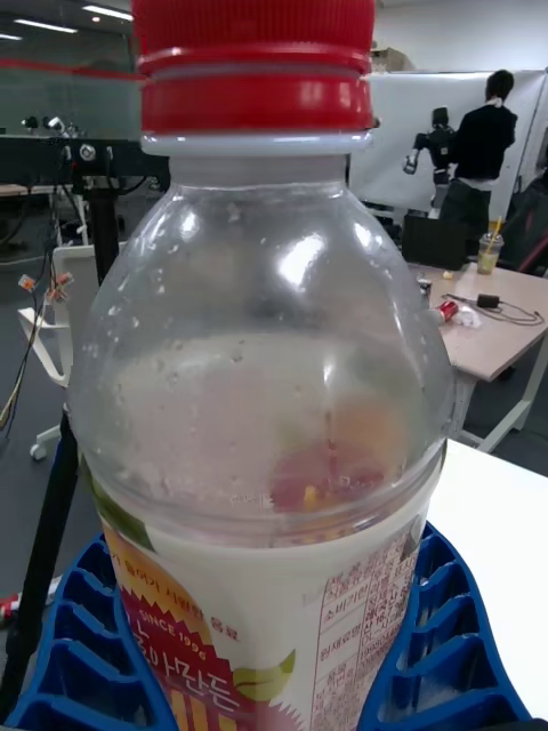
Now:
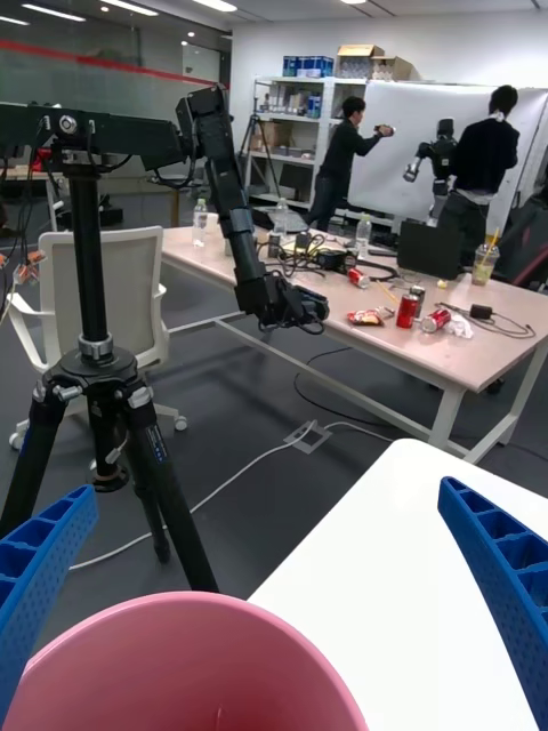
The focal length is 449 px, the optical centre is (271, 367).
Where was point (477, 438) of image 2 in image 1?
[491, 426]
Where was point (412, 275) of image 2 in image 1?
[417, 268]
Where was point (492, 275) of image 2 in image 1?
[497, 263]
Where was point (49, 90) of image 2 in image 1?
[46, 104]
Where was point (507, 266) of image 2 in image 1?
[512, 253]
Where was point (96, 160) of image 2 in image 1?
[114, 184]
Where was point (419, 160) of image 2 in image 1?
[417, 151]
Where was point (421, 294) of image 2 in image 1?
[428, 287]
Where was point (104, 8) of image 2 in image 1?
[95, 18]
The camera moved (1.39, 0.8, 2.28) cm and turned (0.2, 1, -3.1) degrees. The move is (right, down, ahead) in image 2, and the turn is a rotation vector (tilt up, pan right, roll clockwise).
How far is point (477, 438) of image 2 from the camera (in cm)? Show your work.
Same point in image 1: (491, 426)
Lens distortion: small
Without the rotation = (491, 426) rotated by (-0.2, -1, 3.1) degrees = (478, 439)
Disparity in x = 478 - 477 = 1 px, too small to triangulate
Estimated depth: about 224.6 cm
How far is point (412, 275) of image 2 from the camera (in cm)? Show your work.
Same point in image 1: (417, 268)
Lens distortion: small
Without the rotation = (417, 268) rotated by (-0.2, -1, 3.1) degrees = (413, 278)
Disparity in y = 278 - 275 = 3 px, too small to triangulate
Estimated depth: about 198.5 cm
